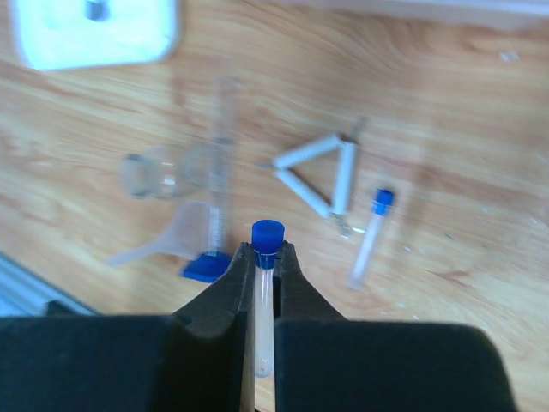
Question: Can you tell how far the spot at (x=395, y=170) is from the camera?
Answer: 10.5 in

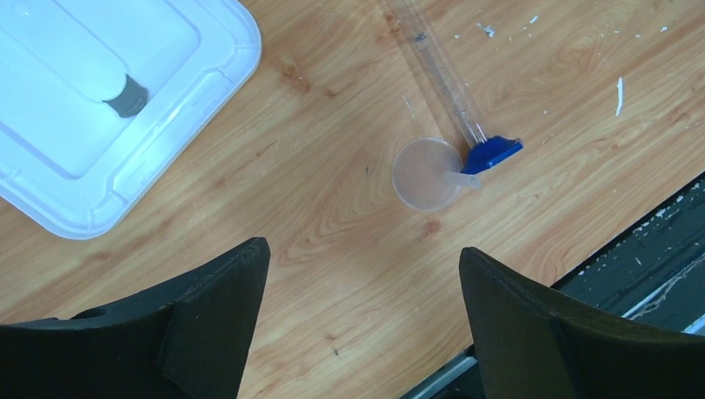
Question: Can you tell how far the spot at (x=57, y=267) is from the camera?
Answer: 11.8 in

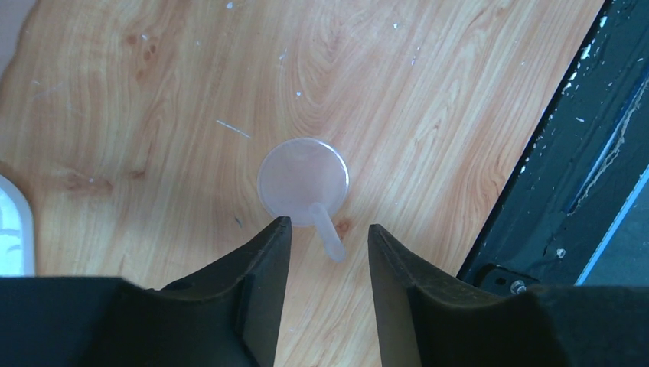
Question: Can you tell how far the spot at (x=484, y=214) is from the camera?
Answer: 10.7 in

